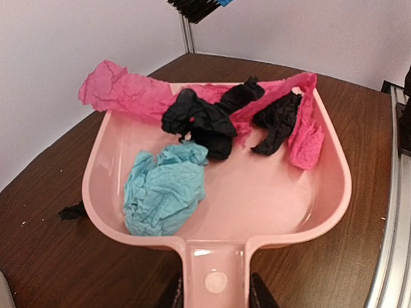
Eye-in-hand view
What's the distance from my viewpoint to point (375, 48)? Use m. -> 0.472 m.
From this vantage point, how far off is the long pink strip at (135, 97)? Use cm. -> 14.2 cm.
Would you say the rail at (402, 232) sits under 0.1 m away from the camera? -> No.
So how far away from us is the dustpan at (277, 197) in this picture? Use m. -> 0.125 m.
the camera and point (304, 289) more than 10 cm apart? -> Yes.
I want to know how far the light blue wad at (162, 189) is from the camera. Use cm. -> 11.2 cm.
